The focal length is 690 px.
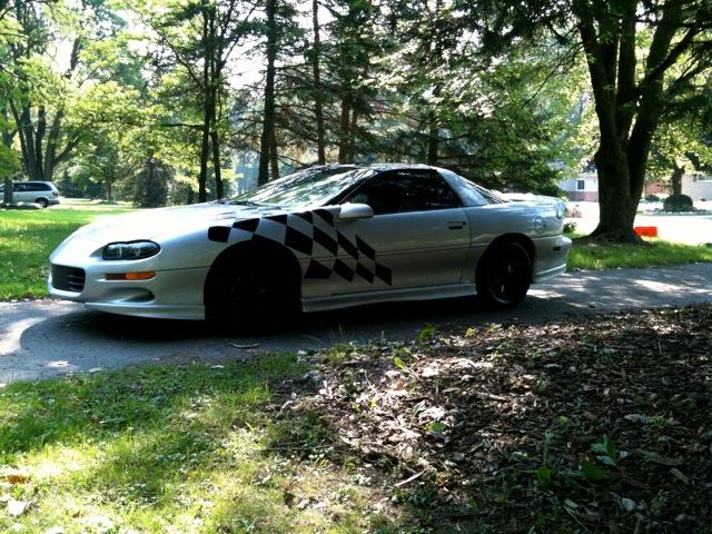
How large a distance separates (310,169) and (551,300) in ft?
10.1

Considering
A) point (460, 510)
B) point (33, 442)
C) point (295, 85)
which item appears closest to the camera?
point (460, 510)

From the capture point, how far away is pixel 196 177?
34.9 metres

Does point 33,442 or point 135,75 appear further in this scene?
point 135,75

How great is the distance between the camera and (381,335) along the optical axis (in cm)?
587

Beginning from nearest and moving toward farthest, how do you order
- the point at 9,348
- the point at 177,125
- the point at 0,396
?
the point at 0,396, the point at 9,348, the point at 177,125

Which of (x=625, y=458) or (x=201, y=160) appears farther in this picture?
(x=201, y=160)

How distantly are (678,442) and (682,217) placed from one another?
132ft

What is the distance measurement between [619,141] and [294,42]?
7978 millimetres

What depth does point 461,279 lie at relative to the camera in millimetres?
6785

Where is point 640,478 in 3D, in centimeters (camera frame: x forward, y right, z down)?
(262, 107, 80)

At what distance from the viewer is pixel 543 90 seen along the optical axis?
2105 centimetres

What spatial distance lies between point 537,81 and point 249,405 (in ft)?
41.6

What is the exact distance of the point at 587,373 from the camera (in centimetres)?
367

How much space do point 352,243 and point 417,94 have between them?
8818mm

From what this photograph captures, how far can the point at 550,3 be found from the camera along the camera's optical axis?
5.43 meters

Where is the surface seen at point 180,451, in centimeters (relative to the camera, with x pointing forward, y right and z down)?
(299, -75, 79)

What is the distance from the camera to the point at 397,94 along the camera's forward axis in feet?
55.4

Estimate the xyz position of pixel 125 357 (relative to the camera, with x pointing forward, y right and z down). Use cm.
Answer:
(490, -163, 64)

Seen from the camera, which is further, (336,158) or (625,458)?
(336,158)

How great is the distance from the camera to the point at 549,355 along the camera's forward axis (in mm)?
4074

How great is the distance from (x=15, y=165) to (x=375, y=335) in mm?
12840

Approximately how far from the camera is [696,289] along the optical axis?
903 centimetres
